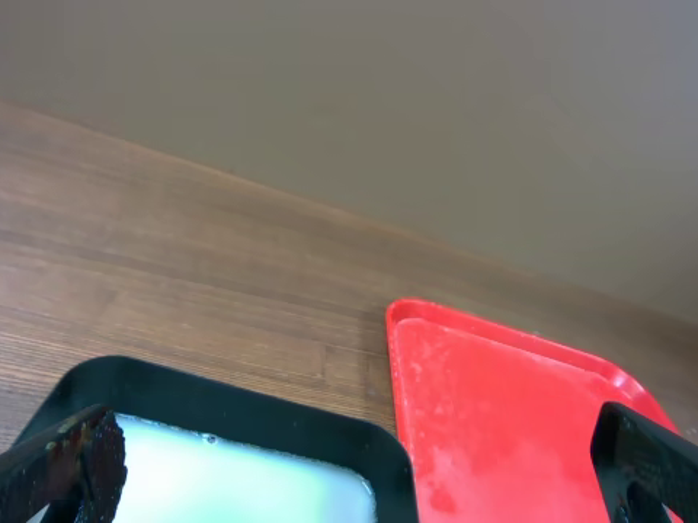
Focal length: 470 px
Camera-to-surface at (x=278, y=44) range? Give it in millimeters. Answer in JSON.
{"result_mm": 514}
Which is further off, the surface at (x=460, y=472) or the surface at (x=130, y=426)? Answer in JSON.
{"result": "surface at (x=460, y=472)"}
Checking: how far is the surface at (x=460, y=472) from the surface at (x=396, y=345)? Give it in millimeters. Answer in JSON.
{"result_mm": 122}
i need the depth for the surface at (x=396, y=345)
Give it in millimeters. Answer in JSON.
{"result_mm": 415}
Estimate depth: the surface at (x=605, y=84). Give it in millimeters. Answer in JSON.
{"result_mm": 557}
